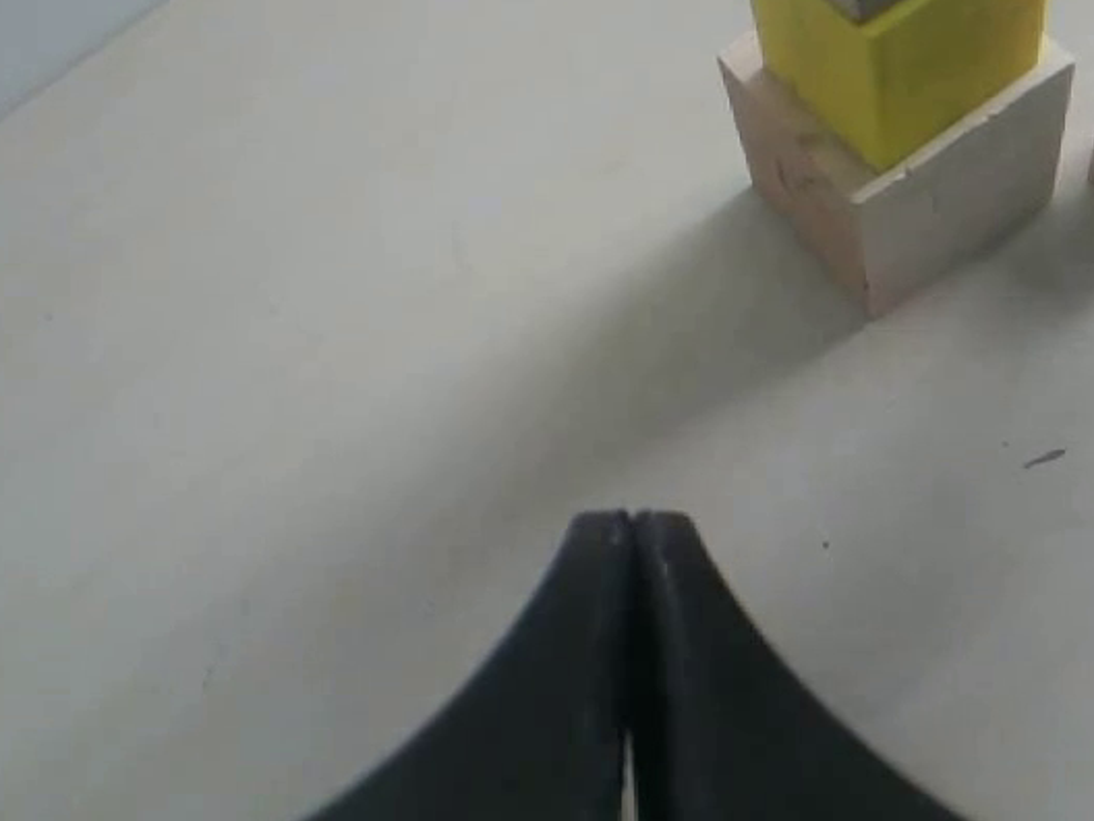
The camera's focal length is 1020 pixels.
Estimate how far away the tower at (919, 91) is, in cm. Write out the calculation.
Real size: about 10.8 cm
Opposite edges: (728, 91), (1070, 91)
Size in the image = 1070 - 728 = 342 px
Distance = focal length * real size / size in the image = 1020 * 10.8 / 342 = 32.2 cm
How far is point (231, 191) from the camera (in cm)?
49.6
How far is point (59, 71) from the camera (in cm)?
56.9
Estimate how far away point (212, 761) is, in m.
0.369
